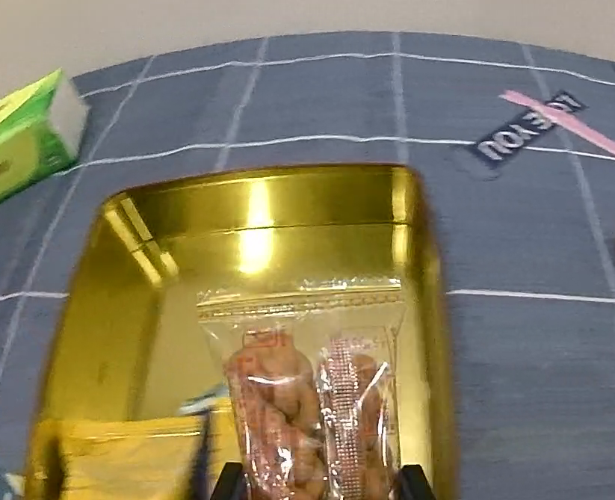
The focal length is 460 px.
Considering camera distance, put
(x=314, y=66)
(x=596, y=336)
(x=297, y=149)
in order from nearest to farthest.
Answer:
(x=596, y=336) < (x=297, y=149) < (x=314, y=66)

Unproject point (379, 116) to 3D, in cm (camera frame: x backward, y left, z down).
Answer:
(-33.4, -5.3, -10.2)

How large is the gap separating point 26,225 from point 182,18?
0.26 meters

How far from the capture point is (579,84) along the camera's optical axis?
34.9 cm

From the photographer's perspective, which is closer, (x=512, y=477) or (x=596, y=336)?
(x=512, y=477)

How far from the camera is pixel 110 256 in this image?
0.807 ft

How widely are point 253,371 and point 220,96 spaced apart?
323mm

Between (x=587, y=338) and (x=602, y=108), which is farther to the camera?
(x=602, y=108)

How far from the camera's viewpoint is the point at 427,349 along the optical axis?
0.700 ft

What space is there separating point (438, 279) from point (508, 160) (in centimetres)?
15.7

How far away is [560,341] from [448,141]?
0.16 m

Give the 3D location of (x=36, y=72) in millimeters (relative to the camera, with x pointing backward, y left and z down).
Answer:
(-479, 334, -244)

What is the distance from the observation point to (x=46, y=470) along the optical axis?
0.17 meters

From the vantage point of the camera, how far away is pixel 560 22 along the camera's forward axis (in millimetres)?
369

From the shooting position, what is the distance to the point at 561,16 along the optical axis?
36.4 centimetres

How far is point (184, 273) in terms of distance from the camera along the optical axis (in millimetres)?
265

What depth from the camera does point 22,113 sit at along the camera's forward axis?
32.5 cm
